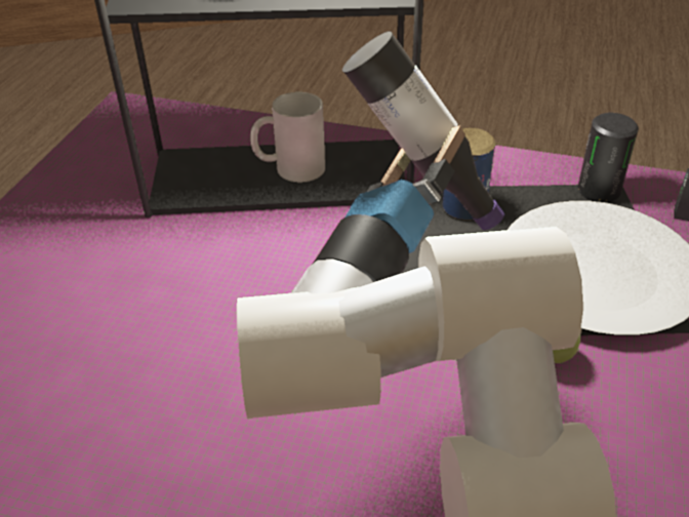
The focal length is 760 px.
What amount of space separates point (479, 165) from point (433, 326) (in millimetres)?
526

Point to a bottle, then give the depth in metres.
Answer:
(417,120), 0.750 metres

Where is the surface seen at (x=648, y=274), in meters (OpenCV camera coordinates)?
(0.412, 0.022, 1.021)

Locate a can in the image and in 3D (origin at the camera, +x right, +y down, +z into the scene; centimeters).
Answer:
(607, 157), at (38.1, -14.6, 109.4)

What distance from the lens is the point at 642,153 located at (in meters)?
2.46

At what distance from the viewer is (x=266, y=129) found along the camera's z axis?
4.331 ft

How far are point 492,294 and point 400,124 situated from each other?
0.861ft

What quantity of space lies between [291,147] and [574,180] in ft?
1.47

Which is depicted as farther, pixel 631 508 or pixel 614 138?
pixel 614 138

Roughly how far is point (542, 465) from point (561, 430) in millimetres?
38

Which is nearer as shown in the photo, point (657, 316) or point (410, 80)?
point (410, 80)

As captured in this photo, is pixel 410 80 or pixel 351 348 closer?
pixel 351 348

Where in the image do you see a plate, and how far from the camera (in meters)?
[625,266], 1.034 meters

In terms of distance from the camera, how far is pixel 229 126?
52.31 inches

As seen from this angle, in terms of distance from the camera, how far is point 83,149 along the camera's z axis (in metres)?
1.28

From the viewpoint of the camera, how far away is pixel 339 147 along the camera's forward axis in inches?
49.31

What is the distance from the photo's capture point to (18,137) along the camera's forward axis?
2.56 metres

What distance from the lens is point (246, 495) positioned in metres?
0.79

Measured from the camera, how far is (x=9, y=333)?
96.5 cm

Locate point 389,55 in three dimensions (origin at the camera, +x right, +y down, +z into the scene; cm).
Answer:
(4.2, -19.2, 72.5)
